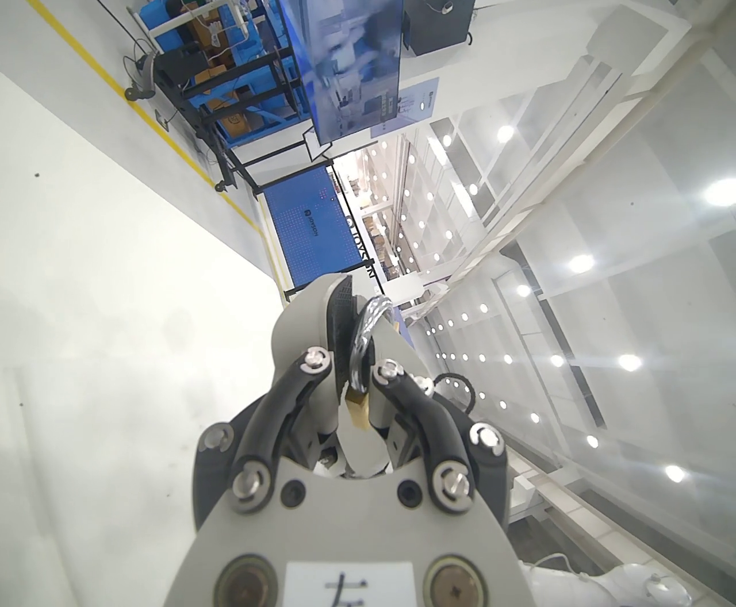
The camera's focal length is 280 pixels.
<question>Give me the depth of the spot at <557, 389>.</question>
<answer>6.69 m</answer>
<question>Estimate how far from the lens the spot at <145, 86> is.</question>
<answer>1.50 m</answer>
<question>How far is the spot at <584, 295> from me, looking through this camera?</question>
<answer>6.08 m</answer>
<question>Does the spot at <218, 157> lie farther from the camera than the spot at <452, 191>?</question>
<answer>no</answer>
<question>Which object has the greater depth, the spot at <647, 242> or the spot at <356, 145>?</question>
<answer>the spot at <647, 242></answer>
